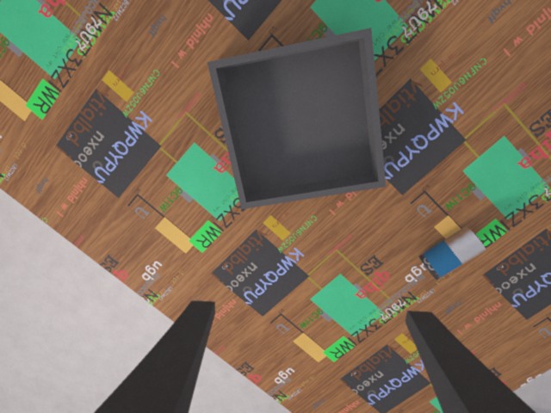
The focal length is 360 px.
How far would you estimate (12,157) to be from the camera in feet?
1.121

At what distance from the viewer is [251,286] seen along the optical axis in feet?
1.222

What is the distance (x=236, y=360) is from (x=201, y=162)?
0.743 feet

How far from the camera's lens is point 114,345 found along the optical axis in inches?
58.65

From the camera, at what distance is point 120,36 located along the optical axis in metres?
0.300

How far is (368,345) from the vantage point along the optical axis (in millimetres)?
388

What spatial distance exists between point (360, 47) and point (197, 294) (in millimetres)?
278

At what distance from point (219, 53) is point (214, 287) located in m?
0.223

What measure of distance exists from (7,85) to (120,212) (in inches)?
5.68

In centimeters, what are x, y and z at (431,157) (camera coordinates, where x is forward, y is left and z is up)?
(31.6, -13.6, 4.3)

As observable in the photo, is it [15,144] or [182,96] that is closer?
[182,96]

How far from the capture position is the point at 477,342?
377 mm

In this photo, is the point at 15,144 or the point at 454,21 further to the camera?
the point at 15,144

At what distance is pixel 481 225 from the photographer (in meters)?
0.335

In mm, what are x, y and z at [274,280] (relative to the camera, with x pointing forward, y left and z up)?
(368, 1, -75)

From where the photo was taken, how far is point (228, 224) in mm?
351

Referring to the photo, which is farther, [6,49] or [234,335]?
[234,335]
